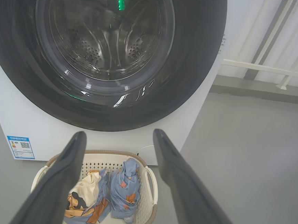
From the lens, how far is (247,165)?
80.0 cm

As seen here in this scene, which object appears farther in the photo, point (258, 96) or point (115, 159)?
point (258, 96)

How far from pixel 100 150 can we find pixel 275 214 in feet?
2.062

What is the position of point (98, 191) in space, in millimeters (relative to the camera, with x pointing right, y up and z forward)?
(-134, -214, 444)

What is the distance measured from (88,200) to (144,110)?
0.854 feet

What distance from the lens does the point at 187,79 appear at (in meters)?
0.405

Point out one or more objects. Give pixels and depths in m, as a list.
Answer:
- basket [145, 205]: 0.446 m

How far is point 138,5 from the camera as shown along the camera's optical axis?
13.45 inches

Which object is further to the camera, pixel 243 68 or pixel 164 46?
pixel 243 68

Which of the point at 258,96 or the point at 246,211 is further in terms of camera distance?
the point at 258,96

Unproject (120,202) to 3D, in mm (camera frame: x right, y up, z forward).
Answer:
(-78, -244, 459)

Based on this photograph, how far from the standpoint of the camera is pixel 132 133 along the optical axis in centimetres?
53.3

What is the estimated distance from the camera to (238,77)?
161.4cm

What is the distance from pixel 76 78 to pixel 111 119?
140 millimetres

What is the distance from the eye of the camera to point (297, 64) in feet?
4.538

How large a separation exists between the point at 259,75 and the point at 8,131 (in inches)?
71.74

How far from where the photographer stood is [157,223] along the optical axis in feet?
1.656

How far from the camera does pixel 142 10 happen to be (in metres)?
0.349
